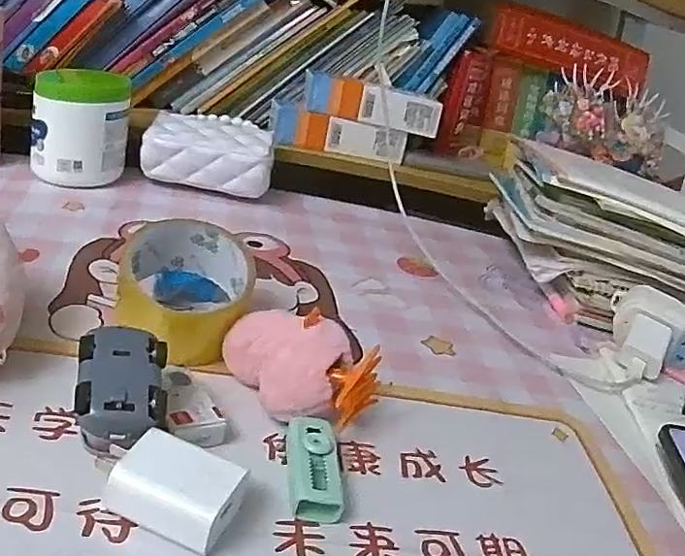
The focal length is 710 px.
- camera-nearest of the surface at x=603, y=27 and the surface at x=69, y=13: the surface at x=69, y=13
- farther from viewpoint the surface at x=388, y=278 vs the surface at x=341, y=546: the surface at x=388, y=278
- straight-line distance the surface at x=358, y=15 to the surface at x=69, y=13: 32 centimeters
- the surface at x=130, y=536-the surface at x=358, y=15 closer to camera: the surface at x=130, y=536
